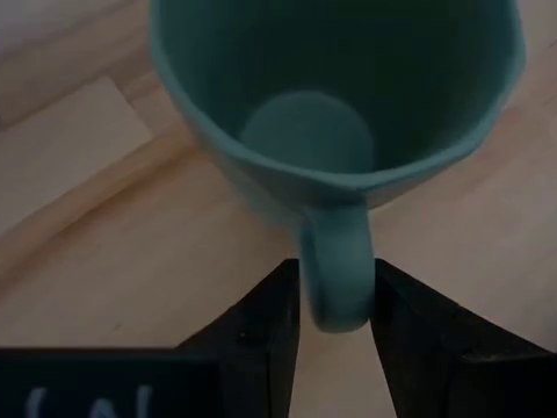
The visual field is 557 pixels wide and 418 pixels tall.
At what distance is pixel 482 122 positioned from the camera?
0.09 meters

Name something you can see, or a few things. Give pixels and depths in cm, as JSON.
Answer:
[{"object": "green mug", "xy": [324, 105], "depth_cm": 16.0}]

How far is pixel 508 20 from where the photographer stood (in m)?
0.09

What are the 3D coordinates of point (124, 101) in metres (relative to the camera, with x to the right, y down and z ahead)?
(-0.075, -0.052, 0.188)

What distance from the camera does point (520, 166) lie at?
7.38 inches

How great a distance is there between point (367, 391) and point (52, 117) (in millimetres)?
193

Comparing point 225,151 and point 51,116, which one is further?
point 51,116

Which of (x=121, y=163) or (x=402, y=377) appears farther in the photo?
(x=121, y=163)

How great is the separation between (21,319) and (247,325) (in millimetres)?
146

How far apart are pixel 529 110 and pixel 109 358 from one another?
0.23 m

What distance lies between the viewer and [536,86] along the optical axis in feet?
0.65

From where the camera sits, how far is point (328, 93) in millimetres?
160

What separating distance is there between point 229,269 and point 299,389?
0.06m

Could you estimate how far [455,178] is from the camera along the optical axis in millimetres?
185

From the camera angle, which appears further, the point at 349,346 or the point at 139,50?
the point at 139,50

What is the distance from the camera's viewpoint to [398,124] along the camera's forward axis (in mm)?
140

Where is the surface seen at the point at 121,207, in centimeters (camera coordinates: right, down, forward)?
(-7.2, -0.1, 17.7)

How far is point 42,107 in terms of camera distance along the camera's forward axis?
186mm
